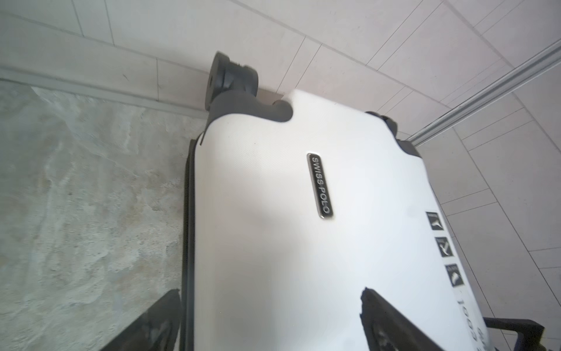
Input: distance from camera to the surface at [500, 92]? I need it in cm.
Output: 53.4 centimeters
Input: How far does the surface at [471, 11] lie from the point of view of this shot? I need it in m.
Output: 0.353 meters
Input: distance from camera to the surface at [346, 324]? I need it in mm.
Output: 133 millimeters
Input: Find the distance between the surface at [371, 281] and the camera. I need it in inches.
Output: 6.2 inches
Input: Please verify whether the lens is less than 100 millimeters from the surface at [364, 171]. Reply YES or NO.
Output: NO
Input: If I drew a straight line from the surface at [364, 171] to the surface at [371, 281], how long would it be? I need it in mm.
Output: 99 millimeters
